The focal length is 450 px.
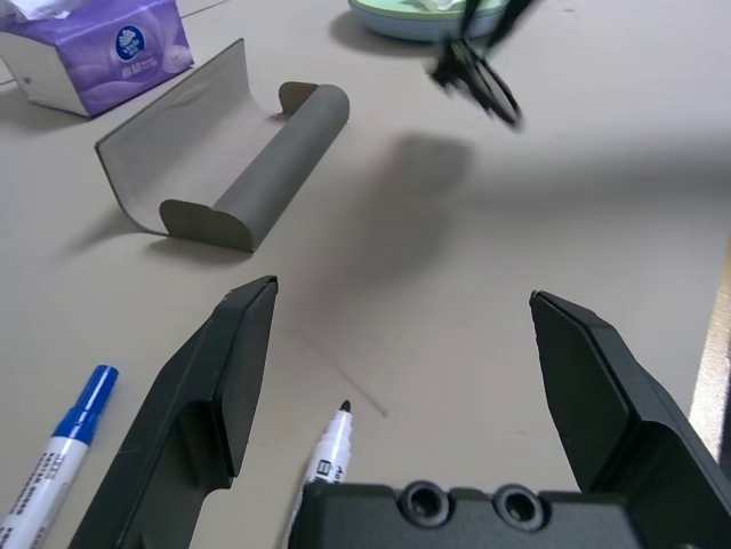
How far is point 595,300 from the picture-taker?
0.22 m

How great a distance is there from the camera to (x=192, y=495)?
3.16 inches

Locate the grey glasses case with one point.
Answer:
(218,159)

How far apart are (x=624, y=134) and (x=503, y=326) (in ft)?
0.68

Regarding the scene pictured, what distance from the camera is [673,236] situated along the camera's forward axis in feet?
0.82

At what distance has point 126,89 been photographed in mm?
388

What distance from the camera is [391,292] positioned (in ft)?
0.76

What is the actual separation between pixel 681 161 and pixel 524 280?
6.45 inches

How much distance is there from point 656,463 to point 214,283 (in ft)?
0.70

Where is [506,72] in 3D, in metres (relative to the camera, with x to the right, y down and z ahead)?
(0.127, -0.182, 0.399)

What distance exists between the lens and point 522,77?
1.289 ft

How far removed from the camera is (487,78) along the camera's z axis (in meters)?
0.26

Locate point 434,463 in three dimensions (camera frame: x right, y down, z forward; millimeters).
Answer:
(27, 72, 172)

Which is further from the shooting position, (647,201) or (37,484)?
(647,201)

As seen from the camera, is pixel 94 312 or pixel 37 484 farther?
pixel 94 312

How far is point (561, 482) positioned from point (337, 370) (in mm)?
99

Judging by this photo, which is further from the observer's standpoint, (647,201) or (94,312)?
(647,201)

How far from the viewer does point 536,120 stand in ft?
1.12
